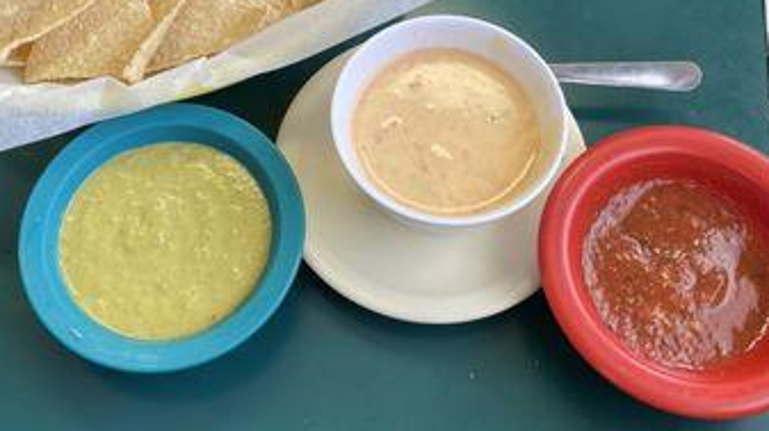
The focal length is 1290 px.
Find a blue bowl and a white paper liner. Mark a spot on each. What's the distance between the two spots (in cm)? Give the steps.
Blue bowl: pixel (96, 156), depth ≈ 56.4 cm
White paper liner: pixel (44, 112), depth ≈ 56.0 cm
Gap in the image plane ≈ 2.9 cm
Depth gap = 56.4 - 56.0 = 0.4 cm
Straight-line distance = √(gap in the image plane² + depth gap²) = √(2.9² + 0.4²) = 2.9 cm
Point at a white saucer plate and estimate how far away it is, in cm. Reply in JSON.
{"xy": [400, 247], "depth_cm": 56.3}
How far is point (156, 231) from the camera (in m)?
0.55
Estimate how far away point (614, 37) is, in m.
0.64
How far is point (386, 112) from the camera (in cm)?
57.4
